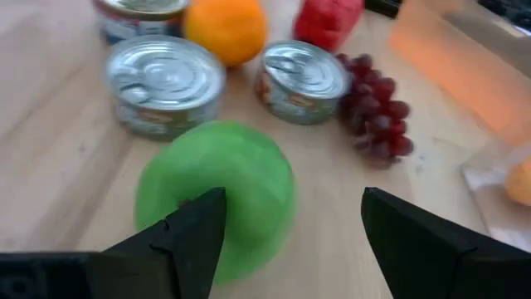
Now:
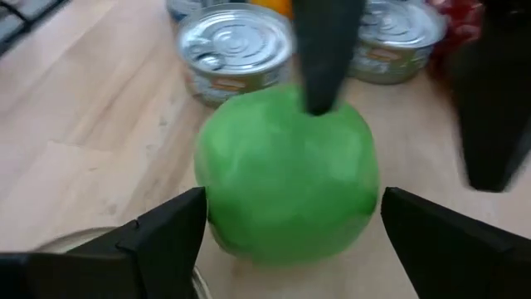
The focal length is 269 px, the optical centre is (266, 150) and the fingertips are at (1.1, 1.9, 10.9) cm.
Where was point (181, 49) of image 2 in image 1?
[109, 76]
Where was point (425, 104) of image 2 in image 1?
[332, 144]
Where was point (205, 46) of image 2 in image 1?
[134, 76]
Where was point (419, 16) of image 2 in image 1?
[332, 70]
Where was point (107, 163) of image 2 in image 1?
[11, 188]
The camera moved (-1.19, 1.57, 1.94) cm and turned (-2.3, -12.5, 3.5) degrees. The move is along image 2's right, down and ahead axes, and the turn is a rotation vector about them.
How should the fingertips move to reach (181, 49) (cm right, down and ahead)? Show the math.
In image 1: (109, 76)
Lens distortion: small
With the camera's turn undone = (109, 76) rotated by (2.3, 12.5, -3.5) degrees = (175, 79)
Disparity in y = 79 - 49 = 30 px
Pixels from centre = 79 - 150 = -71 px
Depth = (focal length × move down - pixels from centre × move ahead) / disparity = (269 × 1.57 - (-71) × 1.94) / 30 = (422.33 - (-137.74)) / 30 = 560.07 / 30 = 18.7 cm
Right of the camera = (x - centre x) × depth / focal length = (181 - 266) × 18.7 / 269 = -5.9 cm
Down from the camera = (y - centre y) × depth / focal length = (49 - 150) × 18.7 / 269 = -7.0 cm
From the fingertips = (right, down, depth) - fingertips = (-5.9, -7.0, 18.7) - (1.1, 1.9, 10.9) = (-7.0, -8.9, 7.8) cm
Between the fingers? no
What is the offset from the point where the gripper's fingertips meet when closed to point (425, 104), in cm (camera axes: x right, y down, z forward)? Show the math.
In image 1: (332, 144)
Lens distortion: small
With the camera's turn undone = (332, 144) rotated by (2.3, 12.5, -3.5) degrees = (398, 126)
Disparity in x = 398 - 425 = -27 px
Pixels from centre = 398 - 266 = 132 px
Depth = (focal length × move right - pixels from centre × move ahead) / disparity = (269 × (-1.19) - 132 × 1.94) / (-27) = (-320.11 - 256.08) / (-27) = -576.19 / (-27) = 21.3 cm
Right of the camera = (x - centre x) × depth / focal length = (425 - 266) × 21.3 / 269 = 12.6 cm
Down from the camera = (y - centre y) × depth / focal length = (104 - 150) × 21.3 / 269 = -3.6 cm
From the fingertips = (right, down, depth) - fingertips = (12.6, -3.6, 21.3) - (1.1, 1.9, 10.9) = (11.5, -5.5, 10.4) cm
Between the fingers? no
